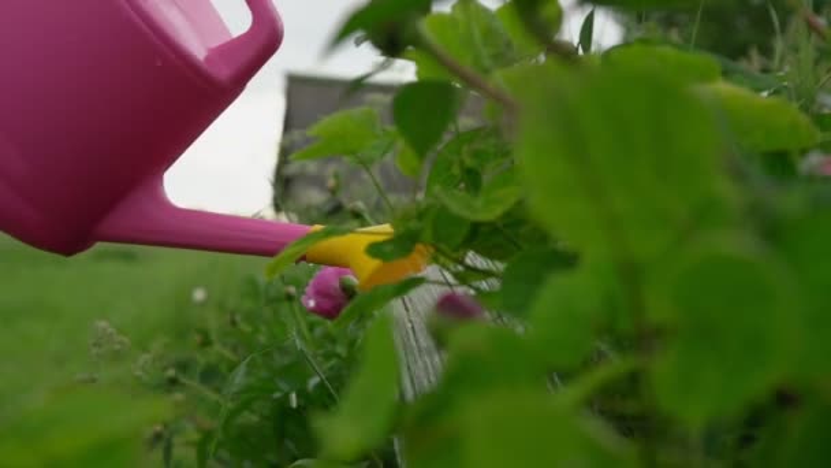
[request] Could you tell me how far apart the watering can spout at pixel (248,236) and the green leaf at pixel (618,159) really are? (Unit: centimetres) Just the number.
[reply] 61.9
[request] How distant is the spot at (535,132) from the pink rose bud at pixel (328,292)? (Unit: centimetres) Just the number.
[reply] 62.1
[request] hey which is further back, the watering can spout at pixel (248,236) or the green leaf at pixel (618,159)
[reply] watering can spout
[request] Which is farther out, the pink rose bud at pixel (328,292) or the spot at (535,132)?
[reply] pink rose bud at pixel (328,292)
